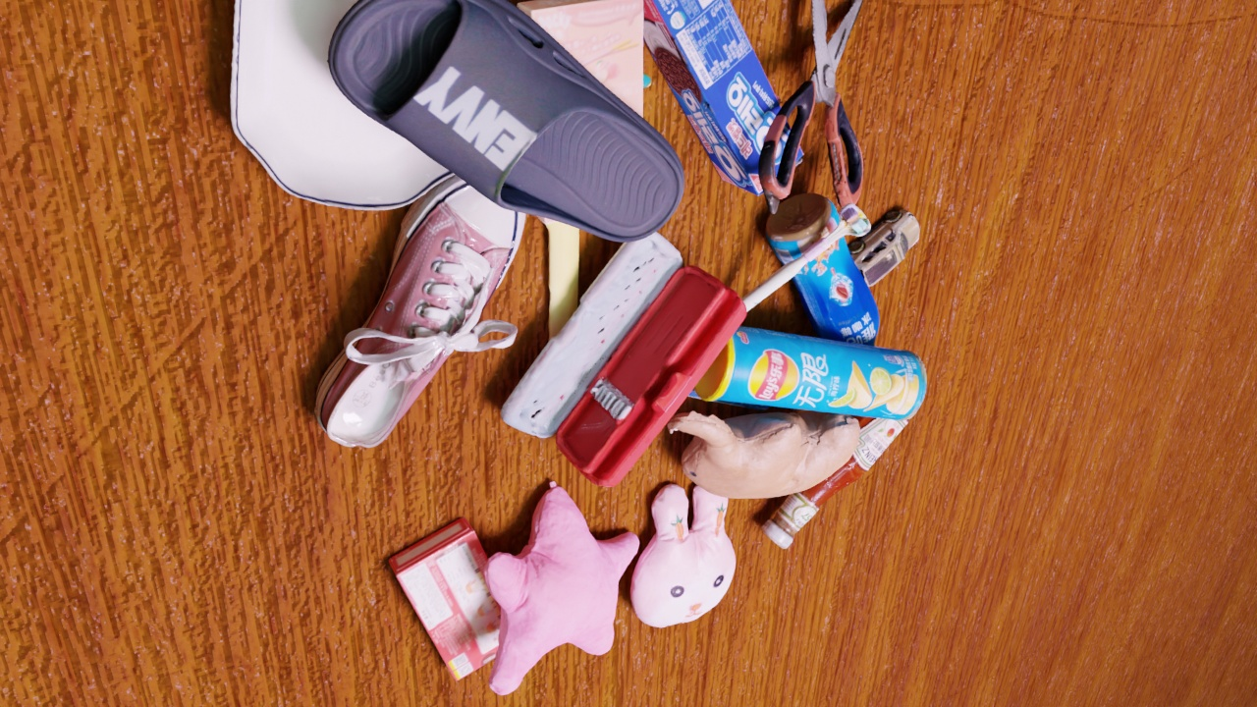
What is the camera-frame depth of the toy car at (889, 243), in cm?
88.7
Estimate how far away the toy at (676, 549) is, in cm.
91.8
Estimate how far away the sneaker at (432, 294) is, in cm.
65.3
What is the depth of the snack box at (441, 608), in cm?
81.5
